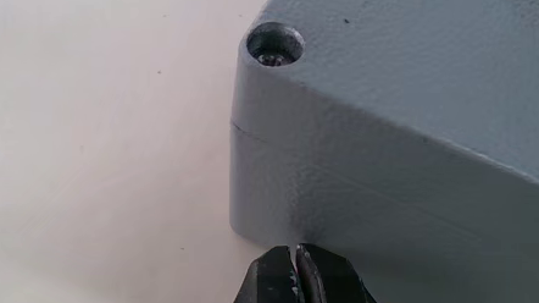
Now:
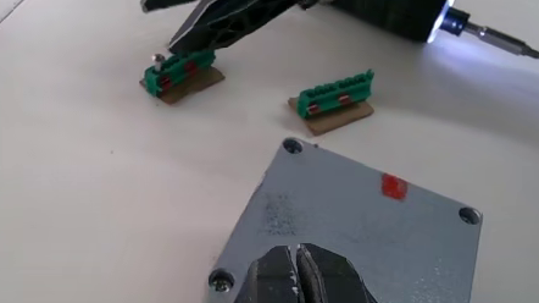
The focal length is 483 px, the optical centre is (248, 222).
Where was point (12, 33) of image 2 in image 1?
out of view
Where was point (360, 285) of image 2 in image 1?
on the gripper
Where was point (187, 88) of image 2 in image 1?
out of view
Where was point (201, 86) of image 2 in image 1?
out of view
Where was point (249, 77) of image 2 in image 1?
out of view
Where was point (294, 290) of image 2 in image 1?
on the gripper
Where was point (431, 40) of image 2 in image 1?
out of view
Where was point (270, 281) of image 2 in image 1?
on the gripper
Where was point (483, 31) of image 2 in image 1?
out of view
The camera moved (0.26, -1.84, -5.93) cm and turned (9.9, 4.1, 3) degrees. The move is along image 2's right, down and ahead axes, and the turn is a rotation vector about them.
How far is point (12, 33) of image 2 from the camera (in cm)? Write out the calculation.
Same point in image 1: out of view, so can't triangulate
Depth by eye: about 26.7 cm
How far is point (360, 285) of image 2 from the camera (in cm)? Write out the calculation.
Same point in image 1: it moves with the camera, so can't triangulate
Depth by eye: about 7.4 cm
